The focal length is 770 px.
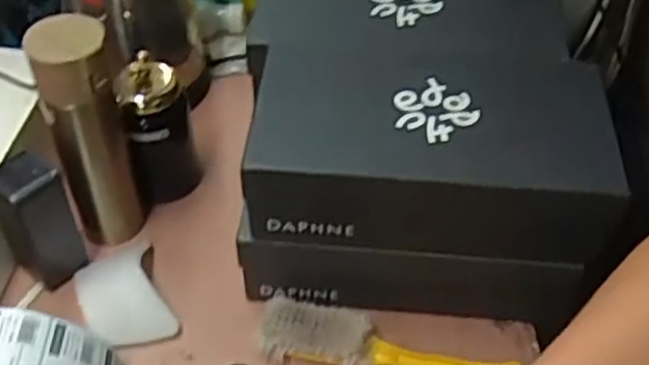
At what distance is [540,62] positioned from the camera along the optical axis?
0.671 meters

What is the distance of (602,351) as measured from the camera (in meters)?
0.404

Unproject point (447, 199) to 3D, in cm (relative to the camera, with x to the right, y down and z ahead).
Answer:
(9.5, 1.3, 59.7)

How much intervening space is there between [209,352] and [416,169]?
26.6 cm

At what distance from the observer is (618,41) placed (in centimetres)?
85.6

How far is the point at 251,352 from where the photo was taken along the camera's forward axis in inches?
27.57

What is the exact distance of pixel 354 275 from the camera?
68.3 centimetres

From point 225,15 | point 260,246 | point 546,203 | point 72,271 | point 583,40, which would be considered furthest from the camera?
point 225,15

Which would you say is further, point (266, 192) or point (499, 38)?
point (499, 38)

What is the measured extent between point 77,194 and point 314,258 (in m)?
0.237

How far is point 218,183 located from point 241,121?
0.094 metres

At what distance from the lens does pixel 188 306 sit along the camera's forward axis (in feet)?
2.362

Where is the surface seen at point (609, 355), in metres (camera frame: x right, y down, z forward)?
(0.149, 0.091, 0.403)

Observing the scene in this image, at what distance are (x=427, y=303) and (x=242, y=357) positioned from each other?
0.175m

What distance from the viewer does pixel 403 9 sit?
74.3cm

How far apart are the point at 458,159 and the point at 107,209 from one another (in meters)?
0.355

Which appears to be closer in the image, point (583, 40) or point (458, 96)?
point (458, 96)

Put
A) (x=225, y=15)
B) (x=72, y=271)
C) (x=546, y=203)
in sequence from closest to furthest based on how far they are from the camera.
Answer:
(x=546, y=203)
(x=72, y=271)
(x=225, y=15)

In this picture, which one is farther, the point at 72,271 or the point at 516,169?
the point at 72,271

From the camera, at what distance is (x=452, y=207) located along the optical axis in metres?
0.604

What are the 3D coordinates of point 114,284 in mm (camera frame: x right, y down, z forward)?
(-193, 94, 709)

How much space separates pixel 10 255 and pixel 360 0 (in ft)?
1.372

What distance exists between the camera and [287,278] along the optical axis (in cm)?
70.0
